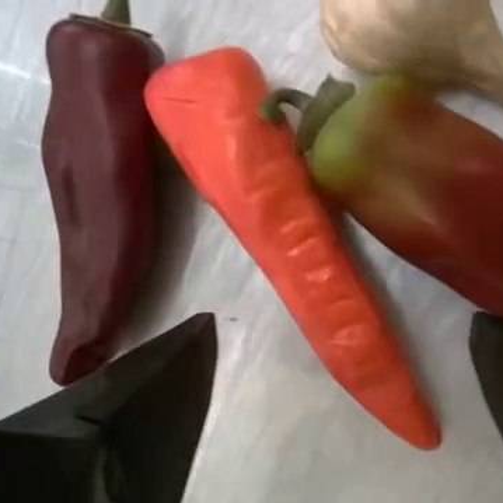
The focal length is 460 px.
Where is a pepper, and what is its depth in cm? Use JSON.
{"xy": [105, 56], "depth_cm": 14.2}
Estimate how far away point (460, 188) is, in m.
0.121
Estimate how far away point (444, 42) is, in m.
0.122
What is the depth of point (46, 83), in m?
0.193
